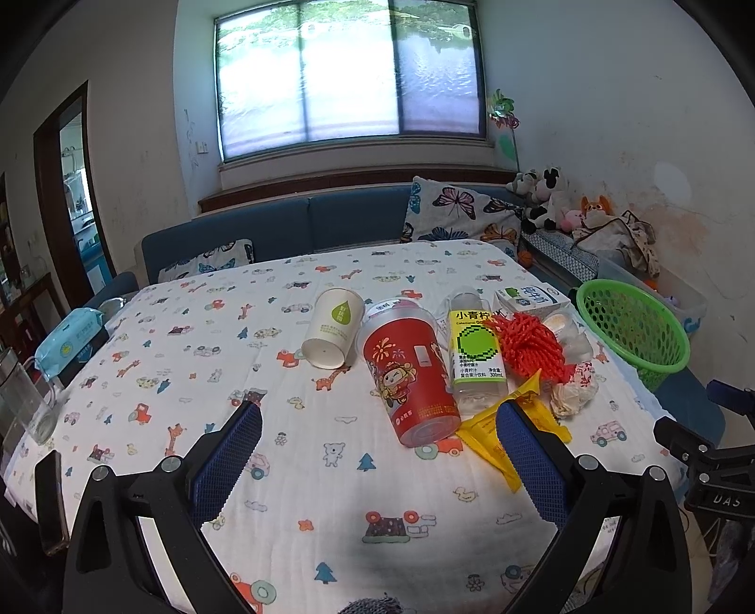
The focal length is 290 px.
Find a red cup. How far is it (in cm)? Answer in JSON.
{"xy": [408, 373], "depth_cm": 24.2}
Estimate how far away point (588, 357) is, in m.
0.27
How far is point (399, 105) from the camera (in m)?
1.71
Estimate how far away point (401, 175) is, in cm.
153.5
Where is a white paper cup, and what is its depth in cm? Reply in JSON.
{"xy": [333, 328], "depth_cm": 32.4}
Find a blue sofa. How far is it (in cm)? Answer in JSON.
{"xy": [307, 227], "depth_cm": 135.1}
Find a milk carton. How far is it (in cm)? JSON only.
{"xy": [531, 298], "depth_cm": 37.4}
